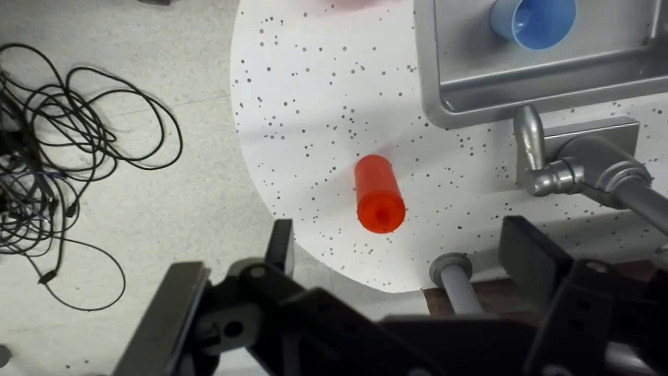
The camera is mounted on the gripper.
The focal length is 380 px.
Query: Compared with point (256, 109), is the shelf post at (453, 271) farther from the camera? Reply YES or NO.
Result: YES
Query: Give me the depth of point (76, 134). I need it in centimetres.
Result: Maybe 91.9 cm.
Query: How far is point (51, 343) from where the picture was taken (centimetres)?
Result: 121.4 cm or so.
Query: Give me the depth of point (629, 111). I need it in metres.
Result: Roughly 0.324 m from the viewpoint.
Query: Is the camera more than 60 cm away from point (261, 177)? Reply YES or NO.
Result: NO
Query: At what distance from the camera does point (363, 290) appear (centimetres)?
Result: About 111.2 cm from the camera.
